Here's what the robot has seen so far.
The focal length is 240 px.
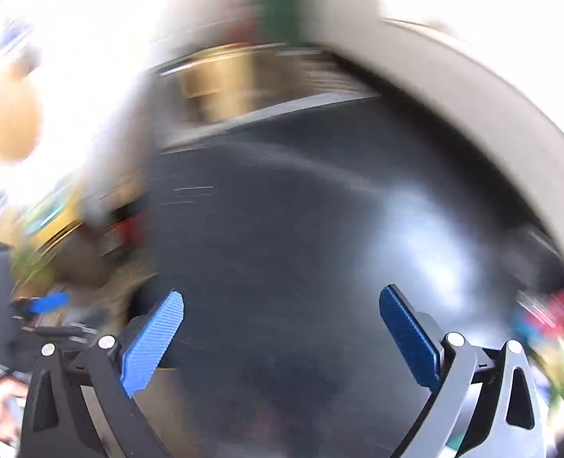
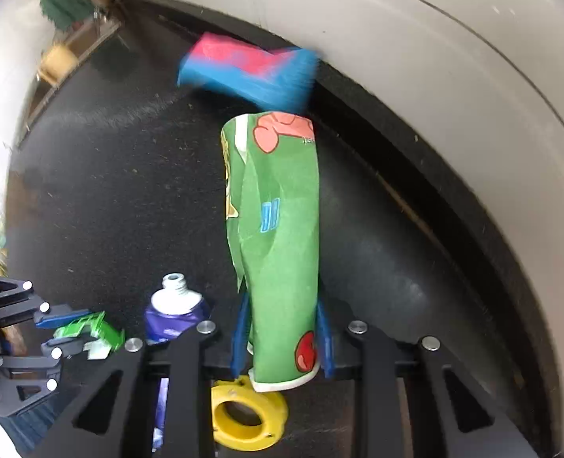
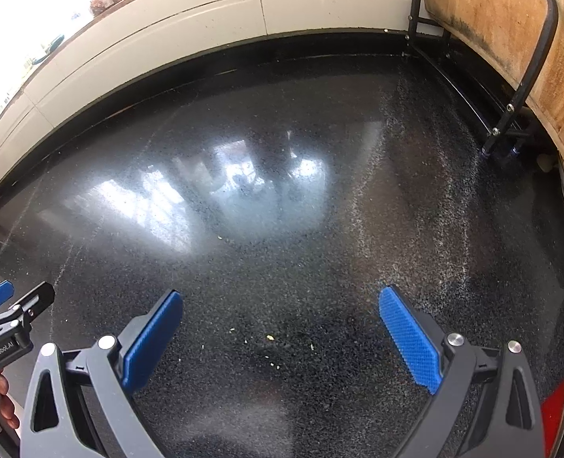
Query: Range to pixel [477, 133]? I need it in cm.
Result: 20.7 centimeters
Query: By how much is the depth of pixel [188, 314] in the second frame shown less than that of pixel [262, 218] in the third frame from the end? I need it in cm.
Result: 13.7 centimeters
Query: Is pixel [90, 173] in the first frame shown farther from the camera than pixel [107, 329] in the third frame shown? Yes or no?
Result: Yes
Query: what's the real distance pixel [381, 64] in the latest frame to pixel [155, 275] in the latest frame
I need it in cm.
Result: 38.0 centimeters
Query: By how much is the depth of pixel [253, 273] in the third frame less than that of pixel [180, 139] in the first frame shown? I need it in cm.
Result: 20.2 centimeters
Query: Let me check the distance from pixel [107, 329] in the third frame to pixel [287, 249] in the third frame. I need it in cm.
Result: 18.7 centimeters
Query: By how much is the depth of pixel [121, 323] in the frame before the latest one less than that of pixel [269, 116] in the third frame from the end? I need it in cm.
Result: 22.3 centimeters
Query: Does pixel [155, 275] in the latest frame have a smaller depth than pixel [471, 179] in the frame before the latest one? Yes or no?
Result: No
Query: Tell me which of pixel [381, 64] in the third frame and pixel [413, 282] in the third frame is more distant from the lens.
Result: Pixel [381, 64] in the third frame
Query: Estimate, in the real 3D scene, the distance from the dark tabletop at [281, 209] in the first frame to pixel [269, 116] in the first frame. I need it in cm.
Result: 21.4 centimeters
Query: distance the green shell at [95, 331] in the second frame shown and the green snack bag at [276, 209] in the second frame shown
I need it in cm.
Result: 17.5 centimeters
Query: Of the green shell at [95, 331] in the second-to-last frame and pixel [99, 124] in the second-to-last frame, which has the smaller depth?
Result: The green shell at [95, 331] in the second-to-last frame
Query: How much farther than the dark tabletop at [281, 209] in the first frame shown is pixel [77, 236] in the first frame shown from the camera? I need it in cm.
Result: 54.6 centimeters
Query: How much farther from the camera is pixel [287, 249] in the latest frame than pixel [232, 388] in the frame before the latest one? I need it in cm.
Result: 5.8 centimeters
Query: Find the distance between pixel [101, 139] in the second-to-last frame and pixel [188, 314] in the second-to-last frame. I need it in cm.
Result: 24.2 centimeters
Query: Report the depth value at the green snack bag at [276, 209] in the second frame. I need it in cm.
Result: 9.5 centimeters
